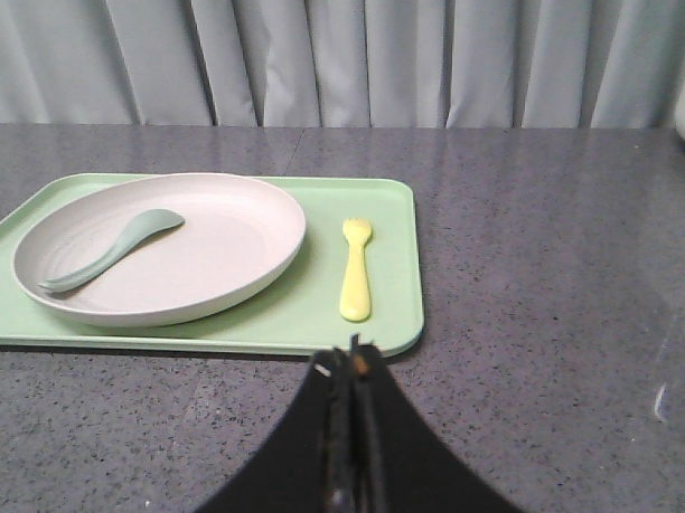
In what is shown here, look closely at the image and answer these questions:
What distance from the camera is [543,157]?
653 mm

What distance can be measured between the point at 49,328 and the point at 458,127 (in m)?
0.56

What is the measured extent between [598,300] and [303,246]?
236mm

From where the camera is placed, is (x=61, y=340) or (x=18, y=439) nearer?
(x=18, y=439)

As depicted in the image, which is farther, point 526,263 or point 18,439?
point 526,263

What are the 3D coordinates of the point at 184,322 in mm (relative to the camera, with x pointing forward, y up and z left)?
(391, -47, 112)

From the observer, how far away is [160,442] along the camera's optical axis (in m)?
0.31

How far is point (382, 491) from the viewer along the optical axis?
67 millimetres

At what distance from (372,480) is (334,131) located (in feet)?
2.30

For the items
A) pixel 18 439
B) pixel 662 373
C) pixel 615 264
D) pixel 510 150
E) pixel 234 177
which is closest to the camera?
pixel 18 439

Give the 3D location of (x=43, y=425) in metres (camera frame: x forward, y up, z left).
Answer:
(0.318, -0.096, 0.171)

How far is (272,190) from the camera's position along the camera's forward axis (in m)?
0.51

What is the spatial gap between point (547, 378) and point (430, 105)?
0.48 meters

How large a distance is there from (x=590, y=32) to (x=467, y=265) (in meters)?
0.41

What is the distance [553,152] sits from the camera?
66.3cm

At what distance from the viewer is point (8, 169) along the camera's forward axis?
644mm

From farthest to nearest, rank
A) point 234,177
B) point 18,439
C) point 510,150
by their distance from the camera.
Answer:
point 510,150 → point 234,177 → point 18,439

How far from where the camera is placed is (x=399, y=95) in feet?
2.43

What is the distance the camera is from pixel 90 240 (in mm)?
483

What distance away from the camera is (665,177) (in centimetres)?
59.7

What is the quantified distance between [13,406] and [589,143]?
65.5 cm

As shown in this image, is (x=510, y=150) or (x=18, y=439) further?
(x=510, y=150)

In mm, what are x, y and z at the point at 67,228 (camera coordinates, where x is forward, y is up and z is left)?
(481, 25, 239)
